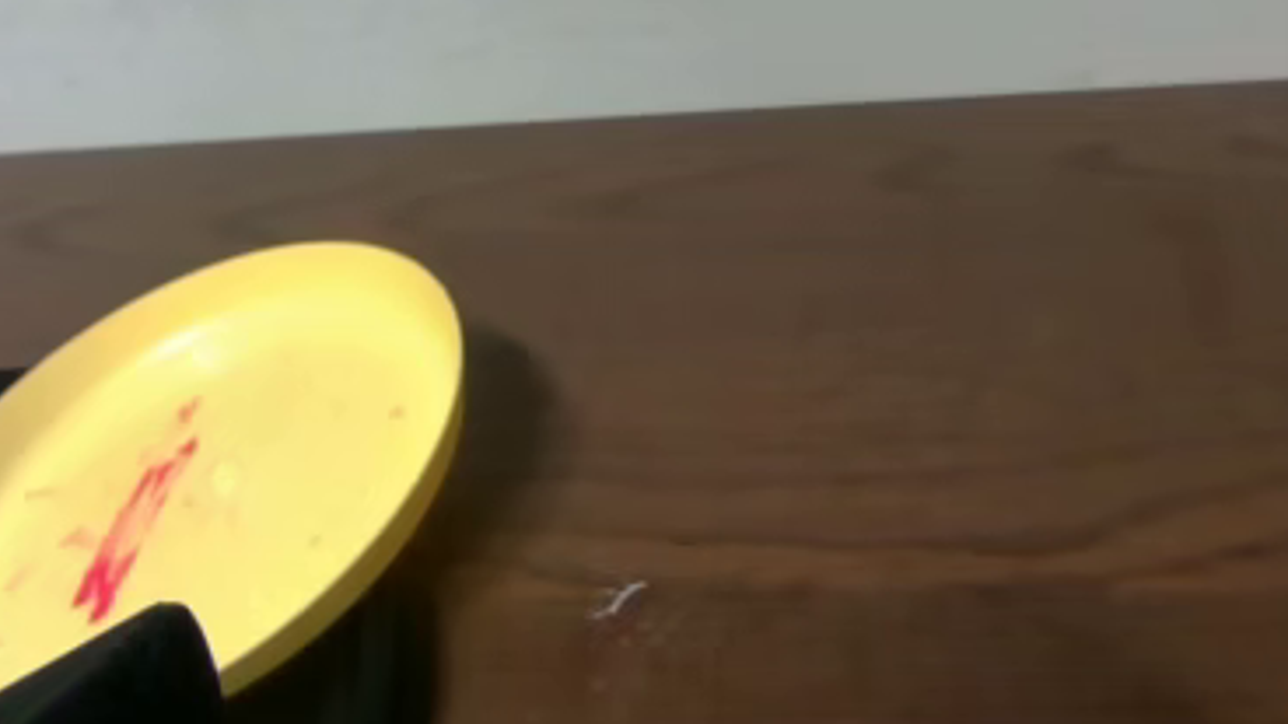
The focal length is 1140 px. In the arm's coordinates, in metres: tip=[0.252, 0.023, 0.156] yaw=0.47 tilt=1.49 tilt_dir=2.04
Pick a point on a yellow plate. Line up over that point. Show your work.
Yellow plate: pixel (159, 498)
Spot straight below the gripper: below the picture
Offset right in the picture ≈ -0.202 m
Offset up in the picture ≈ 0.212 m
Picture right, in the arm's axes = (cos(yaw), sin(yaw)) = (cos(0.47), sin(0.47)) = (0.892, 0.453)
Picture up, in the arm's axes = (-sin(yaw), cos(yaw)) = (-0.453, 0.892)
Move = offset right · picture right + offset up · picture up = -0.202 · (0.892, 0.453) + 0.212 · (-0.453, 0.892) = (-0.276, 0.098) m
New position = tip + move = (0.252, 0.023) + (-0.276, 0.098) = (-0.024, 0.121) m
Distance to move = √((-0.276)² + 0.098²) = 0.293 m
Lined up already (within 0.02 m)? 0.293 ≥ 0.02, so no
